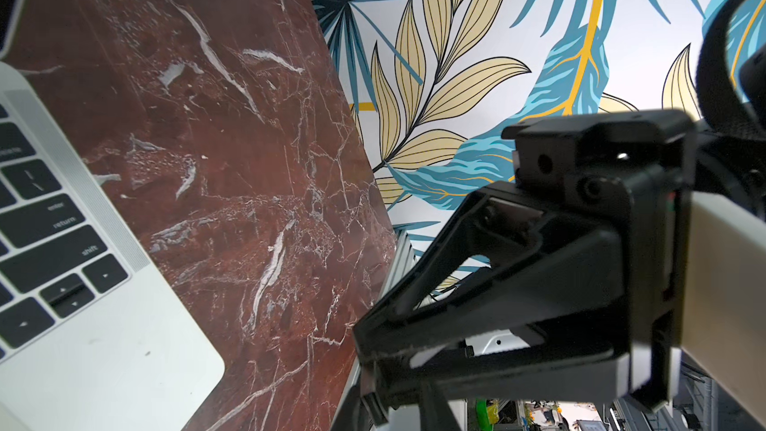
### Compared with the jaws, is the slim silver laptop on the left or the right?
Left

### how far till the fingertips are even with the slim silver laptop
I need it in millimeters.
Around 51 millimeters

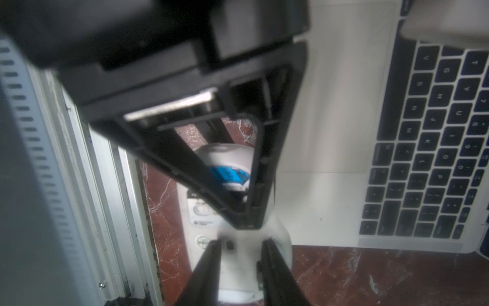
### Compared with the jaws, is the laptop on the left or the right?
Right

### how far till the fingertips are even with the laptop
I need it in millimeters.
Around 80 millimeters

